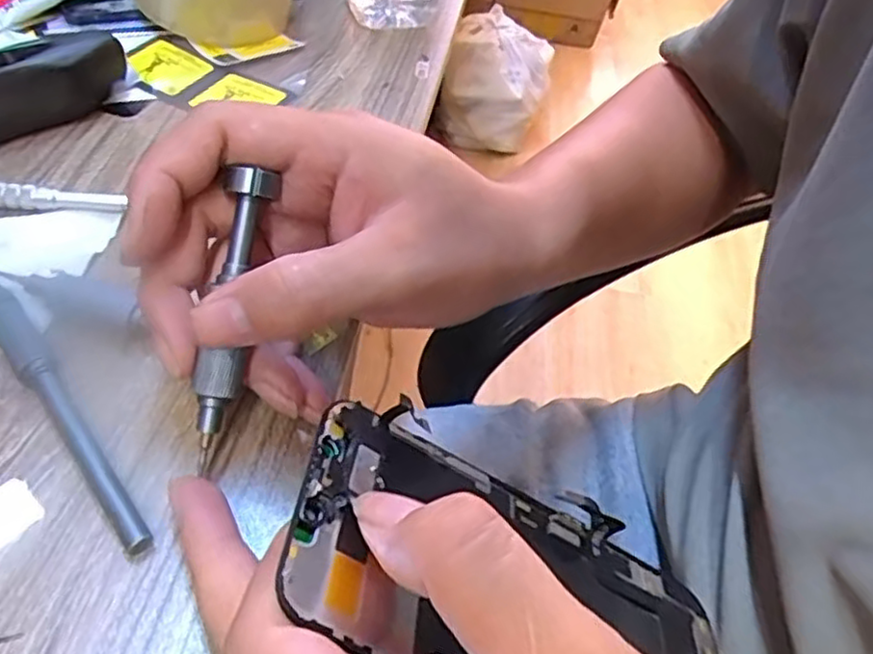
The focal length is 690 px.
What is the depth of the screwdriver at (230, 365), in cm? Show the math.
Opposite edges: (250, 164), (204, 473)
Real size parallel to the image plane ≈ 9.8 cm
Size in pixels = sqrt((250 - 204)^2 + (473 - 164)^2) = 312 px
Depth = focal length * real size / size in pixels = 690 * 9.8 / 312 = 21.7 cm
